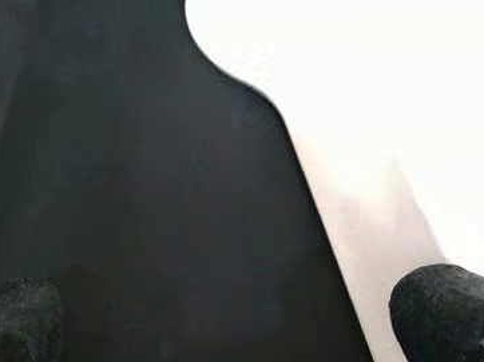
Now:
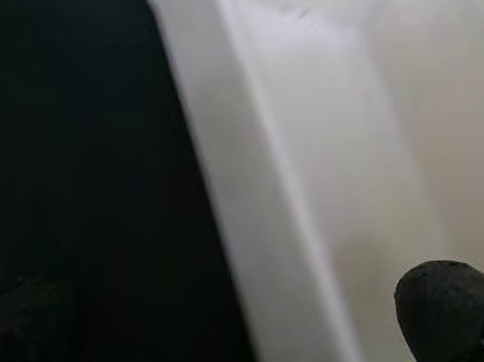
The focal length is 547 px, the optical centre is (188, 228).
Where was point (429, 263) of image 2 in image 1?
on the gripper
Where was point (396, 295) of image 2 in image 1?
on the gripper
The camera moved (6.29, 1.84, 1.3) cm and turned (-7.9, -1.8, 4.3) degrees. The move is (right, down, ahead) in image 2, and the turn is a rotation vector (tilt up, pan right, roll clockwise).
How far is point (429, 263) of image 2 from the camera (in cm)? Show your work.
Match in image 1: it moves with the camera, so can't triangulate
Estimated depth: about 9.6 cm
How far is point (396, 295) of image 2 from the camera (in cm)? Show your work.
Match in image 1: it moves with the camera, so can't triangulate
Estimated depth: about 10.4 cm
